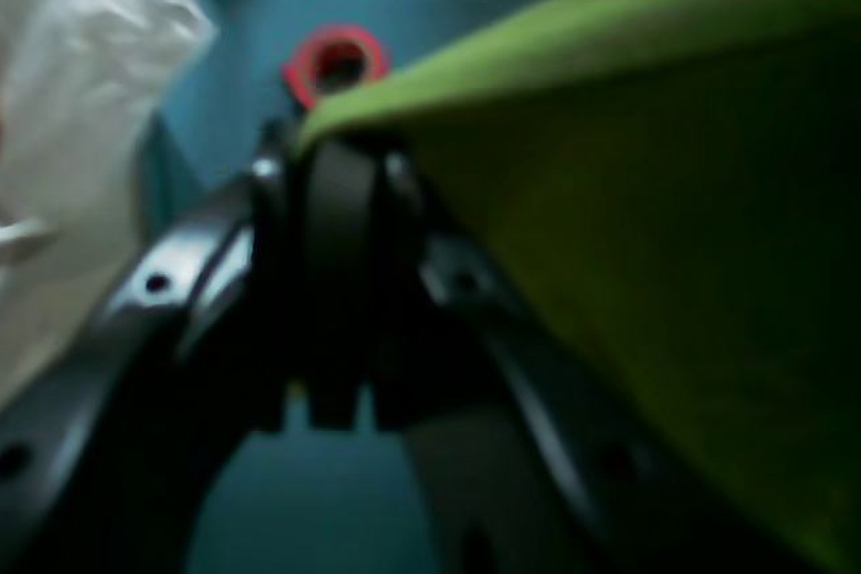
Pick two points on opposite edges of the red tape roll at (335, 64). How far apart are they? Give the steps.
True size ≈ 4.8 cm
Edges: (286, 81), (376, 41)
Size in pixels = sqrt((376 - 286)^2 + (81 - 41)^2) = 98 px
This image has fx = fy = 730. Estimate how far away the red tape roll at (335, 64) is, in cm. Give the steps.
Distance from the camera = focal length * true size / size in pixels = 730 * 4.8 / 98 = 35.8 cm
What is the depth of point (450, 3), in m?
0.369
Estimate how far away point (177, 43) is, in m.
0.298
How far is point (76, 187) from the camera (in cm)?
33.3
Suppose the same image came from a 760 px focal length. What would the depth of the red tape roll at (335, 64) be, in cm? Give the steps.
Distance from the camera = focal length * true size / size in pixels = 760 * 4.8 / 98 = 37.2 cm
